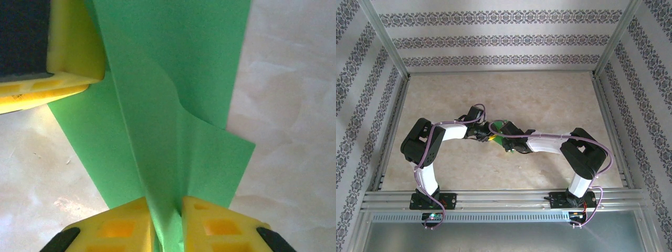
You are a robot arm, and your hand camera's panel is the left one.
Q: what is distance of the paper seen at [174, 94] to the camera
[inches] Round it. Return JSON.
A: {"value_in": 4}
Q: To point directly at the paper seen at [174, 94], which way does the arm need to shift in the wrist camera view, upward or downward? Return JSON.
A: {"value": "up"}
